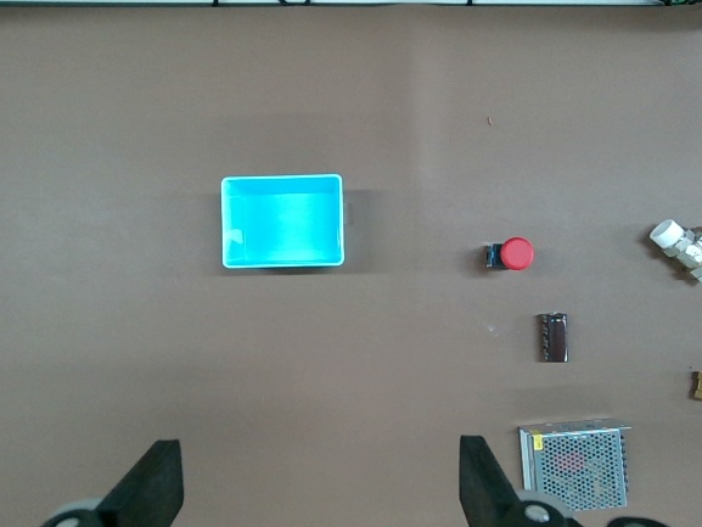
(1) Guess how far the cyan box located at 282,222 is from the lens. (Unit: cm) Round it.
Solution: Approx. 63 cm.
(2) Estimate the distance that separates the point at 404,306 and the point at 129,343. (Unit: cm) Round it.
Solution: Approx. 37 cm.
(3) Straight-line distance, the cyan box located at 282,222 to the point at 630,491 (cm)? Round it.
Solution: Approx. 58 cm.
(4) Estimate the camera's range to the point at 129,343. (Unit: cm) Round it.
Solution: Approx. 63 cm.
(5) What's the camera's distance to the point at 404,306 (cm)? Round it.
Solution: Approx. 62 cm.
